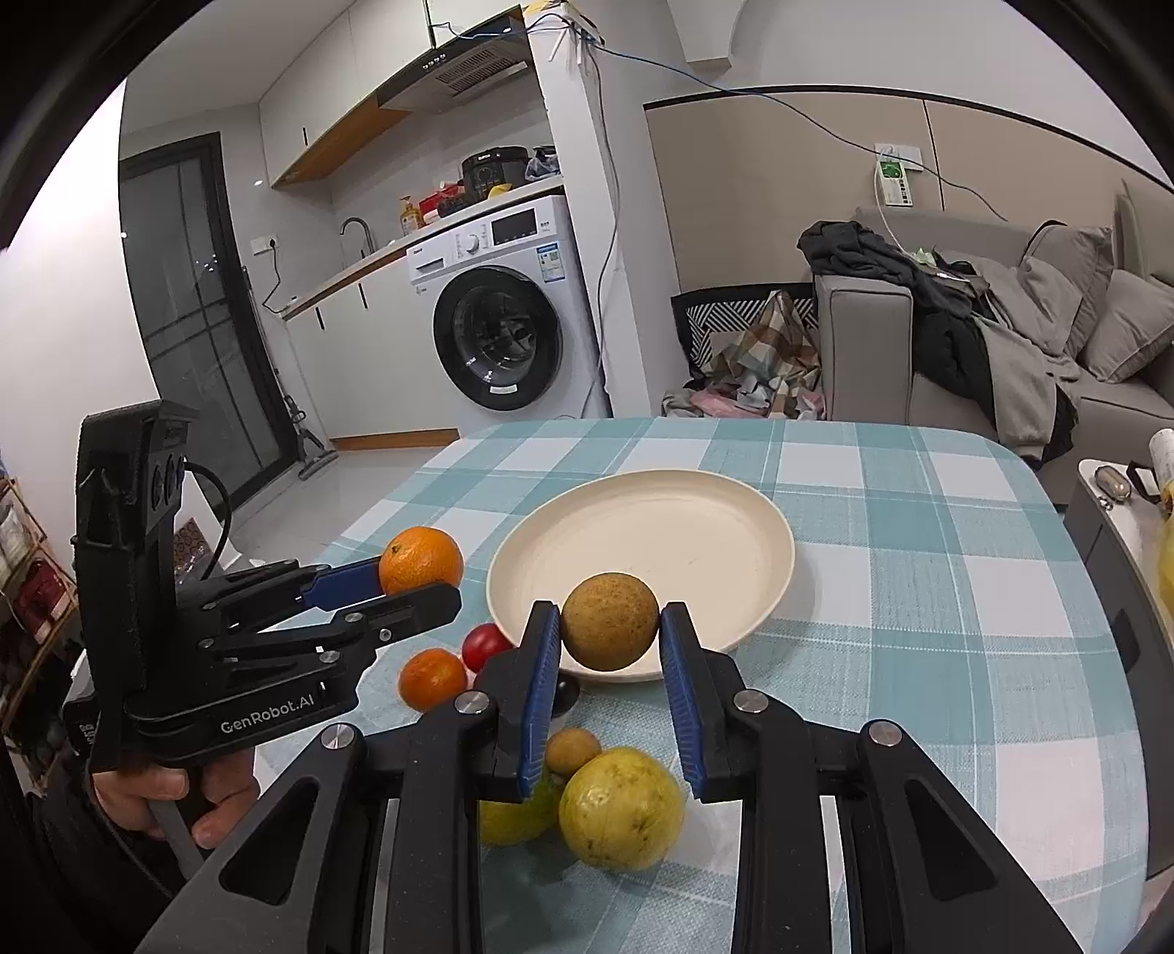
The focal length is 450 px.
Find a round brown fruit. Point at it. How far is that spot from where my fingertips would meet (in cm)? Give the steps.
Where the fingertips would meet: at (611, 631), depth ≈ 12.9 cm
Round brown fruit: at (608, 621), depth ≈ 11.1 cm
Forward = object depth − fingertip depth = 11.1 − 12.9 = -1.8 cm
Right of the fingertips ≈ -0.1 cm
Down from the fingertips ≈ -0.8 cm
Total distance = √(forward² + right² + down²) = √((-1.8)² + (-0.1)² + (-0.8)²) = 2.0 cm
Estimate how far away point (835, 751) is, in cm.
6.3
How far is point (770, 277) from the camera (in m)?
1.316
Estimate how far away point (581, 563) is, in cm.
31.0
